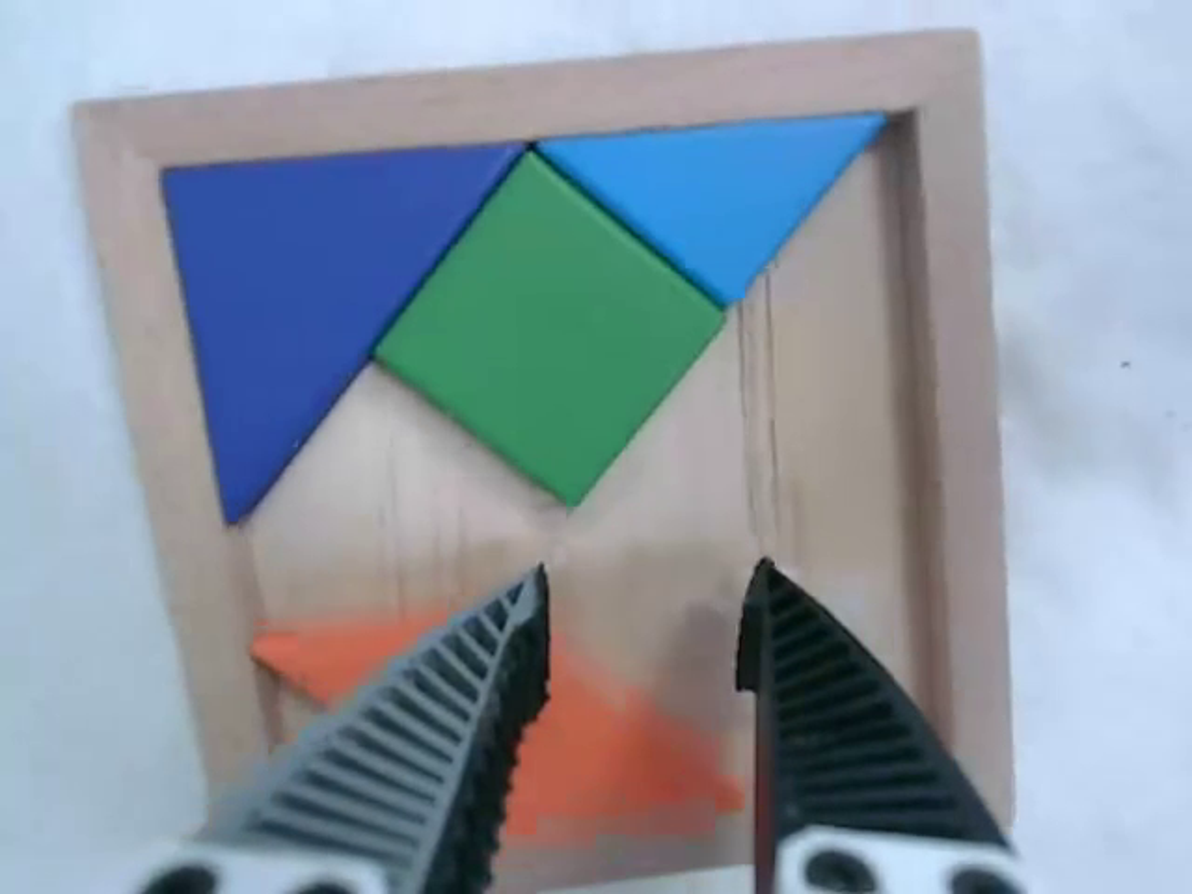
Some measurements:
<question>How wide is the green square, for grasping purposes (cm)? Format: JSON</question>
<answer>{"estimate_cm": 3.8}</answer>
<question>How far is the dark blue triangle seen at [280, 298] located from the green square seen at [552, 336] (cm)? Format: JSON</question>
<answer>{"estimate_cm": 4.0}</answer>
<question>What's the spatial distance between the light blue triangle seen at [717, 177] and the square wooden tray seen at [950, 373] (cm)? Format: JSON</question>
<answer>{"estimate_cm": 4.7}</answer>
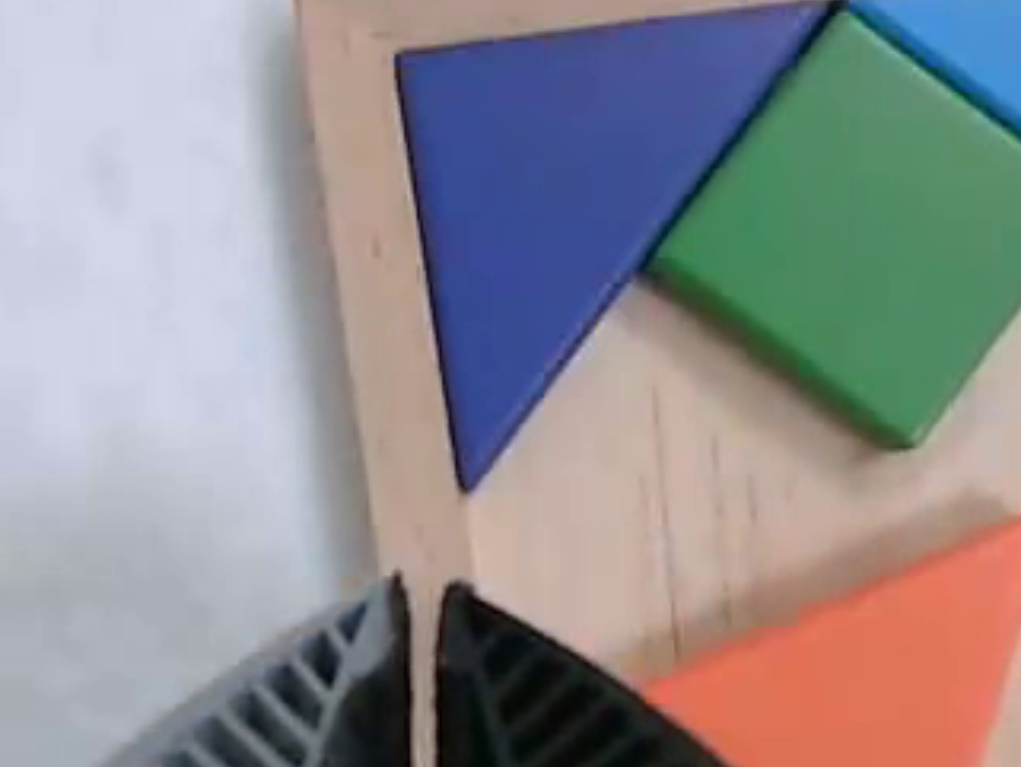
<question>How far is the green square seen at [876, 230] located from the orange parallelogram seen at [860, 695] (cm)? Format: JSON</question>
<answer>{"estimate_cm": 5.0}</answer>
